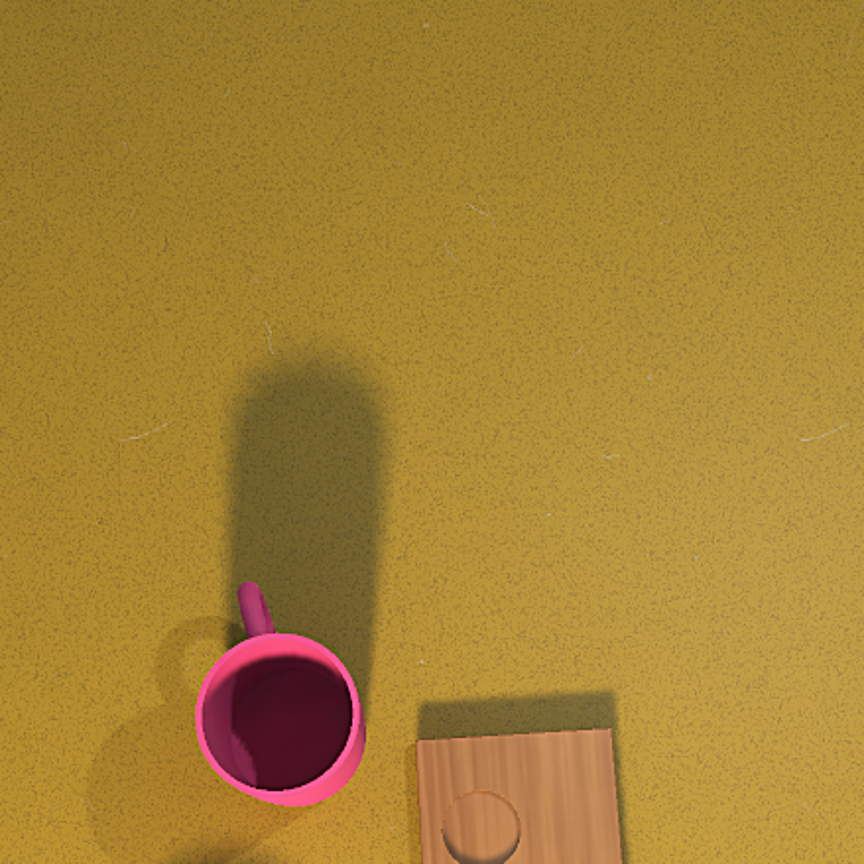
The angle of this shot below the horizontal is 74 deg.
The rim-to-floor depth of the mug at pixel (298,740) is 82 mm.
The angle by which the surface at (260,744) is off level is 0 deg.
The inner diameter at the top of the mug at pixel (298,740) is 65 mm.
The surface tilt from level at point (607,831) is 0 deg.
